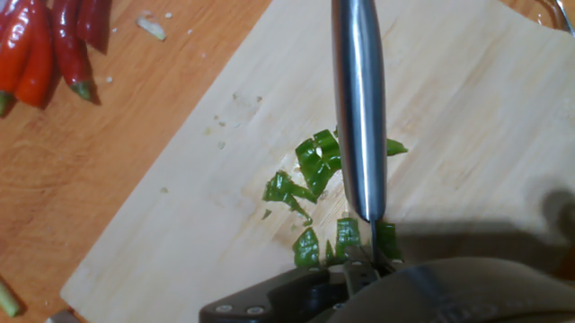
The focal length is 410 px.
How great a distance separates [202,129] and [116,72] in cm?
8.3

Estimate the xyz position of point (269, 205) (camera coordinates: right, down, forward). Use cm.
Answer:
(-1.5, 2.8, 26.4)

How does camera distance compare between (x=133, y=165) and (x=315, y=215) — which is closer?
(x=315, y=215)

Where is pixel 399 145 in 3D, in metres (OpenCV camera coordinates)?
(0.068, -0.011, 0.260)

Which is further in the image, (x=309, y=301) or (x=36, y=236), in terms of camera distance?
(x=36, y=236)

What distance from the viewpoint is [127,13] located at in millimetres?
295

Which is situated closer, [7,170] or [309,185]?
[309,185]

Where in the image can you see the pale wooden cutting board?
(467, 107)

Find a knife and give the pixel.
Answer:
(358, 107)

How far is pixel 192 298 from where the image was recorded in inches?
10.43

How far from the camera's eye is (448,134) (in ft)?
0.849

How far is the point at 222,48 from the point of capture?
0.946 feet

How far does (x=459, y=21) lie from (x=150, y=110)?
217 millimetres

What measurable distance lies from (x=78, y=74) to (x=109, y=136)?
0.152ft

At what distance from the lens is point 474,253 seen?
0.254 meters

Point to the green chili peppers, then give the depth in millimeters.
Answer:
(314, 166), 257 millimeters

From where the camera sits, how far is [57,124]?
295 millimetres

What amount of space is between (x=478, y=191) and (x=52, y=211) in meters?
0.291

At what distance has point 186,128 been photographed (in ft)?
0.892

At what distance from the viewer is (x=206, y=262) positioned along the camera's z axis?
0.265m
